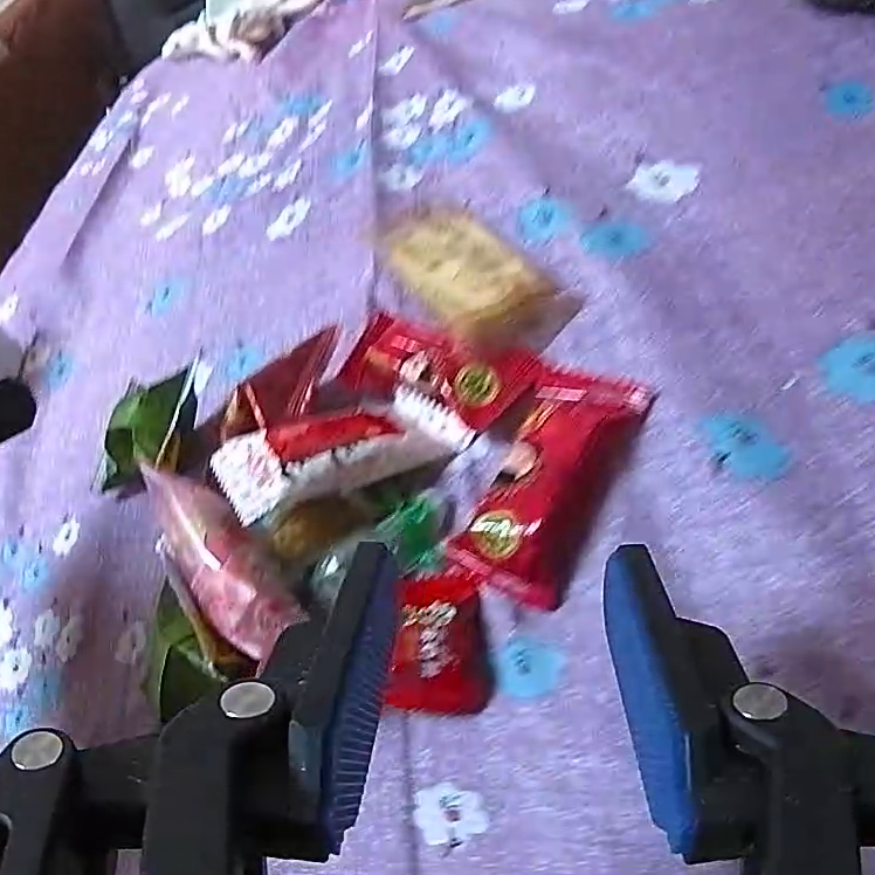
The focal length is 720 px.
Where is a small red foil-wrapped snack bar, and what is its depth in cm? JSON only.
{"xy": [522, 542], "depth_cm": 18.3}
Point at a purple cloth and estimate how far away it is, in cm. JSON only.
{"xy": [691, 140], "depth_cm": 26.6}
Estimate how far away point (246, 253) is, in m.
0.352
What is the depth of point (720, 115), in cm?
26.9
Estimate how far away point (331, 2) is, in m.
0.539
